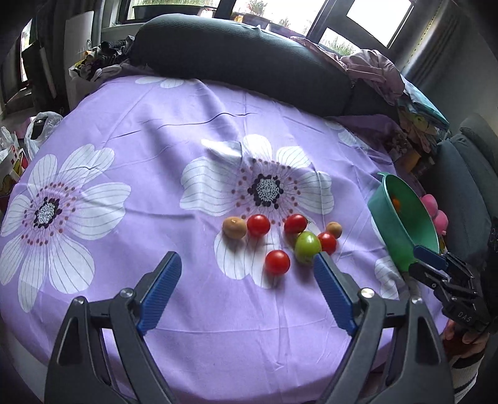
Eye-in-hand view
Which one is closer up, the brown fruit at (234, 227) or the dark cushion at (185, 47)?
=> brown fruit
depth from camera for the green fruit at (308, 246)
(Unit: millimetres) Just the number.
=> 211
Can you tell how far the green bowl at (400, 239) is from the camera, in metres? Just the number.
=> 0.222
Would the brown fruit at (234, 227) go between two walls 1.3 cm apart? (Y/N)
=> N
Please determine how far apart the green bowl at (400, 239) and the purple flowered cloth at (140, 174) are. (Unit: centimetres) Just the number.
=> 38.4
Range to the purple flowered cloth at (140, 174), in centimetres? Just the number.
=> 21.8
